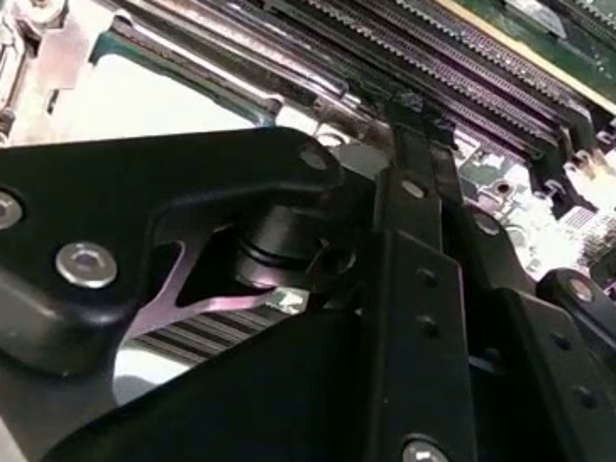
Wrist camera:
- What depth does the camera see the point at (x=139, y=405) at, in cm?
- 7 cm
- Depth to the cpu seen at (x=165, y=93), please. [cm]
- 15 cm
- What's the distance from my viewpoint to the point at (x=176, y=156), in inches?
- 4 in
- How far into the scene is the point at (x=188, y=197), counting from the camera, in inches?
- 4 in
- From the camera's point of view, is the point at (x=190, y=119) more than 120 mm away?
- yes
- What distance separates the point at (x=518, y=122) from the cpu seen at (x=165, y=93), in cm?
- 8 cm
